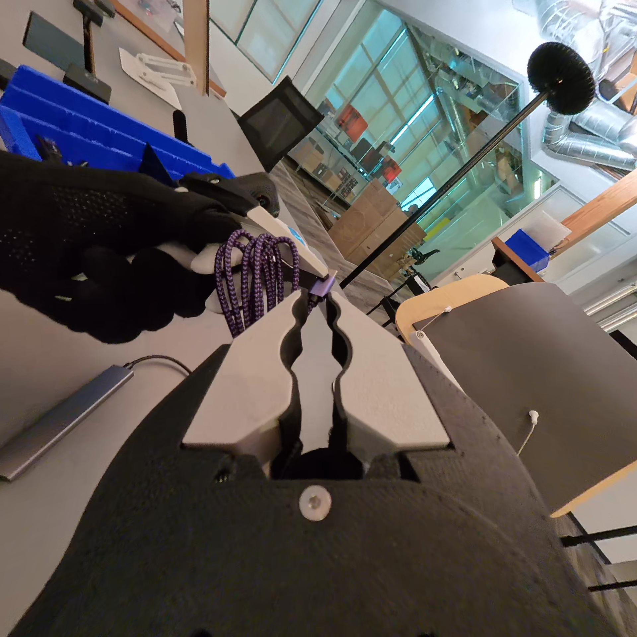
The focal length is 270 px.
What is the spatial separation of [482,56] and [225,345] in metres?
4.20

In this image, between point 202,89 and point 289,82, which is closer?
point 202,89

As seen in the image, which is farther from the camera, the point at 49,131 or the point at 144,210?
the point at 49,131

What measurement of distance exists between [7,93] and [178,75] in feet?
2.95

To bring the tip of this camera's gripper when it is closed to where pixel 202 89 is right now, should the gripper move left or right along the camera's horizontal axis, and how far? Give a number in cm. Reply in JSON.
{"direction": "left", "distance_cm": 36.2}

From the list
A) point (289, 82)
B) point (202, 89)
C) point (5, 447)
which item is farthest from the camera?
point (289, 82)

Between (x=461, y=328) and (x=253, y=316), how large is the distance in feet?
1.33

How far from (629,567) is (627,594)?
287mm

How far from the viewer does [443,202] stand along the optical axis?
4754 mm

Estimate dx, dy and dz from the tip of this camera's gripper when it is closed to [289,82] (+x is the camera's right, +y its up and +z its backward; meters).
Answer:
(-0.161, 1.314, -1.349)

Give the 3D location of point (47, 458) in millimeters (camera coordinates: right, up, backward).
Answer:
(-198, -103, -196)

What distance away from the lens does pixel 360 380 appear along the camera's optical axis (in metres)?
0.08

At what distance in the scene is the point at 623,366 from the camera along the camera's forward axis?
1.488 ft

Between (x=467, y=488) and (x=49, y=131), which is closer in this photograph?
(x=467, y=488)

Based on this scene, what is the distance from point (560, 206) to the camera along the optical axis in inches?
128.76

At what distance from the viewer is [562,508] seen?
32.2 cm

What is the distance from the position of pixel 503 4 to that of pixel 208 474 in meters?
4.46

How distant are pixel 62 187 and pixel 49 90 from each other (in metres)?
0.32

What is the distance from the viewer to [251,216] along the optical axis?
0.17 meters

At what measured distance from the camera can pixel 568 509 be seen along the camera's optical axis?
0.32m

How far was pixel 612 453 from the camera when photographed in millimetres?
354

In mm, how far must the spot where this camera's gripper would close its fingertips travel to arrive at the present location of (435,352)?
316

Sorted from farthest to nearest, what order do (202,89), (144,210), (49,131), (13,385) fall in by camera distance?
(202,89)
(49,131)
(13,385)
(144,210)

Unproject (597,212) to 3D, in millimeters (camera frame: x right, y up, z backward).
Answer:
(2153, 817, -2061)

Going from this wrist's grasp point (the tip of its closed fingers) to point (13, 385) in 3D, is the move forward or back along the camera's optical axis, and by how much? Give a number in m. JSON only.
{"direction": "forward", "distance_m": 0.054}

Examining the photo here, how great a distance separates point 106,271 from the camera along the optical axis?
15.2 cm

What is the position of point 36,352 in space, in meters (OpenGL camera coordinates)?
(-0.242, -0.030, -0.230)
